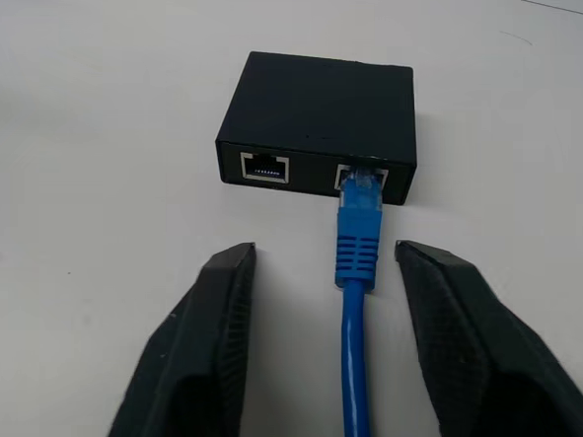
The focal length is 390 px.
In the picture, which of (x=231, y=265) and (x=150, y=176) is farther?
(x=150, y=176)

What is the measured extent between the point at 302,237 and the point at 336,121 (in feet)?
0.115

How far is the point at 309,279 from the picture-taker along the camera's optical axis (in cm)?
10.3

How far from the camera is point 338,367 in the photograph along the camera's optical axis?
0.295 feet

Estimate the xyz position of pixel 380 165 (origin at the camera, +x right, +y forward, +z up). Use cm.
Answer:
(2.4, 10.7, 1.5)

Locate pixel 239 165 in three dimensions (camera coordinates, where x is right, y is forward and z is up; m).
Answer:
(-0.016, 0.116, 0.016)

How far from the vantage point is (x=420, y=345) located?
9.2 centimetres

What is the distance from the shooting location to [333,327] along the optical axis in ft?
0.313

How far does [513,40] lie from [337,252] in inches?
6.17

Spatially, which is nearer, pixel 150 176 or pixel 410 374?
pixel 410 374

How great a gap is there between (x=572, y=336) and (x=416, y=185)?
0.187 feet

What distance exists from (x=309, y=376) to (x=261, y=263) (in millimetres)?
32

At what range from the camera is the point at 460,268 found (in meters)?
0.079

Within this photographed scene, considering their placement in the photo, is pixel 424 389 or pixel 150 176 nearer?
pixel 424 389

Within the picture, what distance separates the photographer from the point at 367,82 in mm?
125

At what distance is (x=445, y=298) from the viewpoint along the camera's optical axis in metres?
0.072

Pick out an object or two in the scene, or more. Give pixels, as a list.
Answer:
- blue Ethernet cable (357, 247)

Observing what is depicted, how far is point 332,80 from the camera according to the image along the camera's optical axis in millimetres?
126
